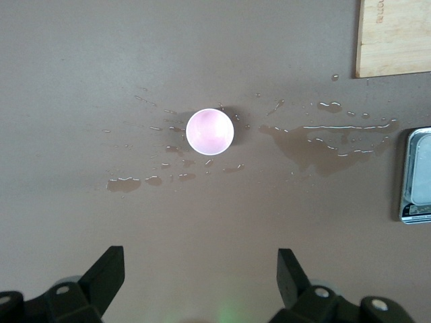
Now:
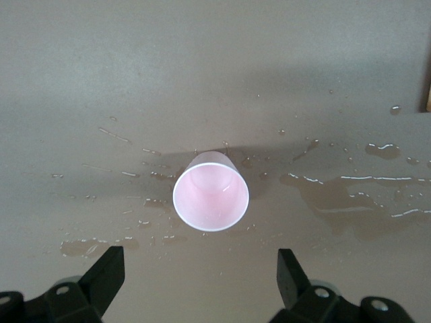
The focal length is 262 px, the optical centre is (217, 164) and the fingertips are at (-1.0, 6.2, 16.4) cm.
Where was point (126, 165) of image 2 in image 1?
[153, 122]
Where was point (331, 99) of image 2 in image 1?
[290, 72]
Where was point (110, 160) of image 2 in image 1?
[142, 118]
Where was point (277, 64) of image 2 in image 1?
[252, 49]
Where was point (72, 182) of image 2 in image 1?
[116, 135]
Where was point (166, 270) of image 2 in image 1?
[181, 201]
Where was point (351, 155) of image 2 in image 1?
[308, 111]
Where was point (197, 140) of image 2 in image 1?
[201, 102]
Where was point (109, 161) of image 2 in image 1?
[141, 119]
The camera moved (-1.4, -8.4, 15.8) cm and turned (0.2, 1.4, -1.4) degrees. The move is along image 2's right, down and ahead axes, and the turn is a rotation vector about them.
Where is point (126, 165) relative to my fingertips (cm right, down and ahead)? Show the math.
Match in image 1: (153, 122)
Lens distortion: small
Corrected for the turn = (153, 122) rotated by (-0.2, -1.4, 1.4) degrees = (147, 121)
Disparity in y = 121 - 165 = -44 px
Pixels from centre = 121 - 164 = -43 px
Depth = (focal length · move down - pixels from centre · move ahead) / disparity = (262 · (-8.4) - (-43) · 15.8) / (-44) = (-2200.8 - (-679.4)) / (-44) = -1521.4 / (-44) = 34.6 cm
Right of the camera = (x - centre x) · depth / focal length = (126 - 217) · 34.6 / 262 = -12.0 cm
Down from the camera = (y - centre y) · depth / focal length = (165 - 164) · 34.6 / 262 = 0.1 cm
From the fingertips = (right, down, depth) - fingertips = (-12.0, 0.1, 34.6) - (-1.0, 6.2, 16.4) = (-11.0, -6.1, 18.2) cm
Is that point where the fingertips would close? no
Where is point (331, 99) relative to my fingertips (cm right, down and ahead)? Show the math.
Match in image 1: (290, 72)
Lens distortion: small
Corrected for the turn = (290, 72) rotated by (-0.2, -1.4, 1.4) degrees = (285, 75)
Disparity in x = 285 - 331 = -46 px
Pixels from centre = 285 - 217 = 68 px
Depth = (focal length · move right - pixels from centre · move ahead) / disparity = (262 · (-1.4) - 68 · 15.8) / (-46) = (-366.8 - 1074.4) / (-46) = -1441.2 / (-46) = 31.3 cm
Right of the camera = (x - centre x) · depth / focal length = (331 - 217) · 31.3 / 262 = 13.6 cm
Down from the camera = (y - centre y) · depth / focal length = (99 - 164) · 31.3 / 262 = -7.8 cm
From the fingertips = (right, down, depth) - fingertips = (13.6, -7.8, 31.3) - (-1.0, 6.2, 16.4) = (14.6, -14.0, 14.9) cm
Is that point where the fingertips would close? no
